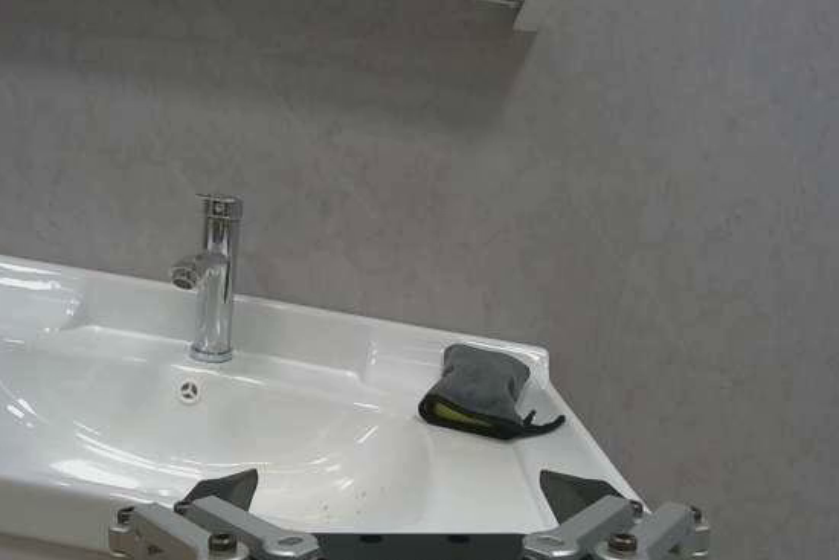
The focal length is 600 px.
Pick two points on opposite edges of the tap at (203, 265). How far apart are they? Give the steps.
Real span ≈ 19.4 cm
Endpoints: (197, 359), (209, 194)
Apparent span = √((209 − 197)² + (359 − 194)²) = 165 px
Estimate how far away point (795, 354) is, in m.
0.731
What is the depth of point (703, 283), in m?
0.722
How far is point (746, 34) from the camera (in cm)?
66.6
